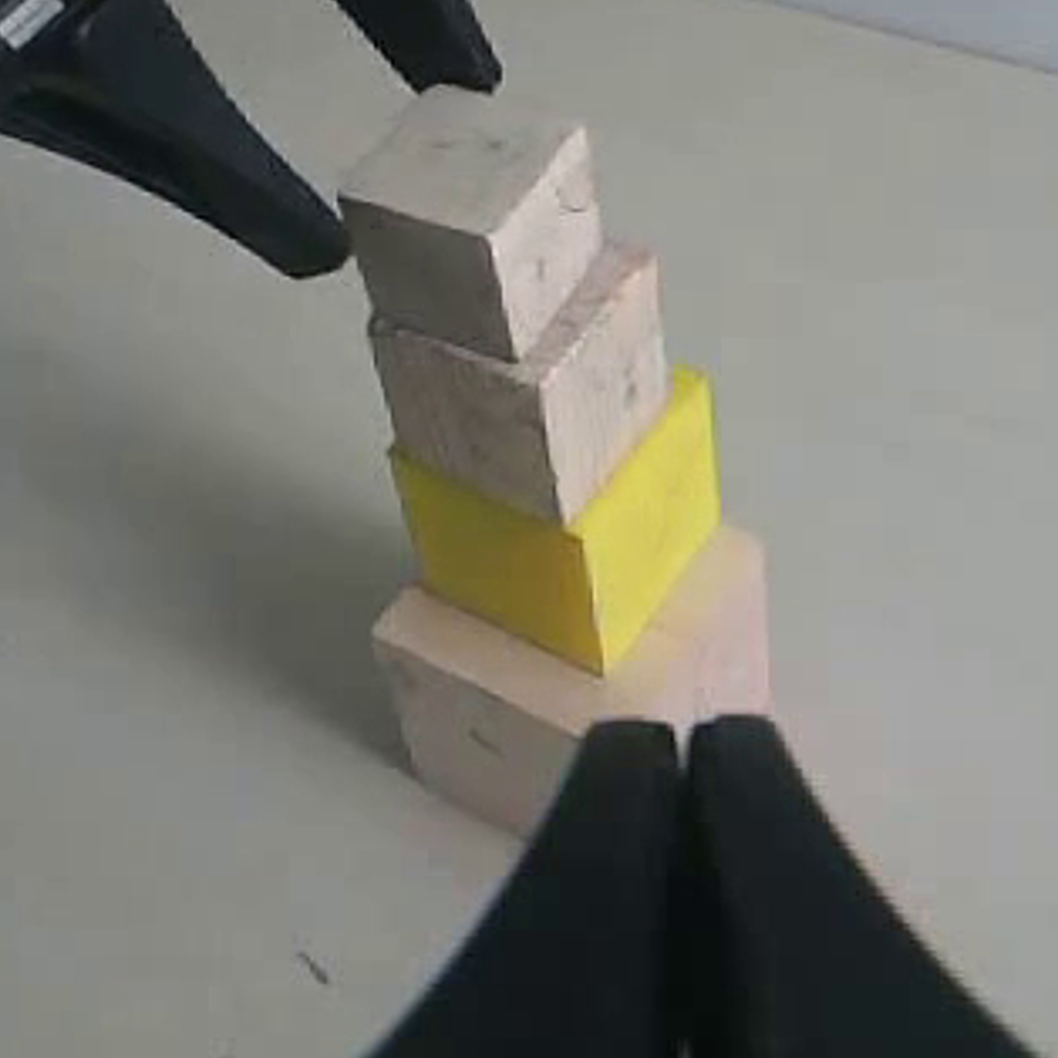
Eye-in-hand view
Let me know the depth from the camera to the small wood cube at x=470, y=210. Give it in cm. approx. 34.2cm
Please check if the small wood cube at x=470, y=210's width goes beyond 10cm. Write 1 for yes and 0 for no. 0
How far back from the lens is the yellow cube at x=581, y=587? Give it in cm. approx. 41.2cm
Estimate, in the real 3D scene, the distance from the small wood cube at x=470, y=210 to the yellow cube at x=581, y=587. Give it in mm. approx. 113mm
